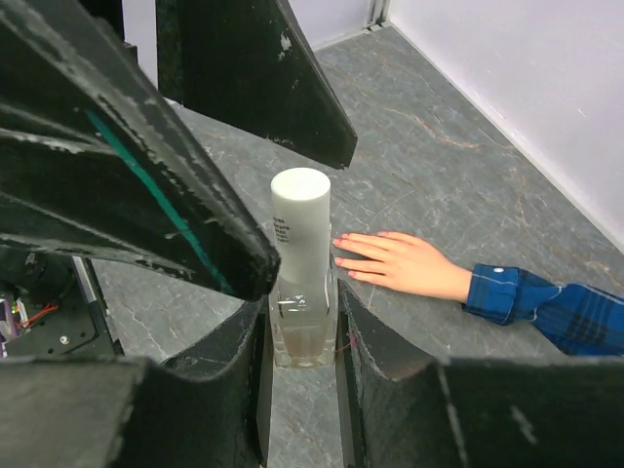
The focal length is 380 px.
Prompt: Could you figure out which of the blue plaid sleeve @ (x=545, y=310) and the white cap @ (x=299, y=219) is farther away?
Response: the blue plaid sleeve

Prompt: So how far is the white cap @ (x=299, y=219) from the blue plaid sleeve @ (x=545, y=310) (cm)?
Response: approximately 49.8 centimeters

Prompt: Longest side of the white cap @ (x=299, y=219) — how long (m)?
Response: approximately 0.032 meters

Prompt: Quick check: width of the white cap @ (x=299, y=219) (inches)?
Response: approximately 0.6 inches

